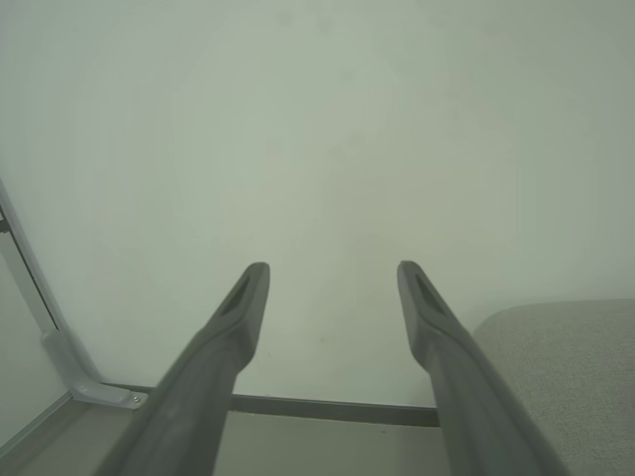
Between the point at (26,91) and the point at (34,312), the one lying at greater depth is the point at (34,312).
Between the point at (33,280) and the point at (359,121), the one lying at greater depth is the point at (33,280).
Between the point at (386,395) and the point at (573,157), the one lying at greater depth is the point at (386,395).
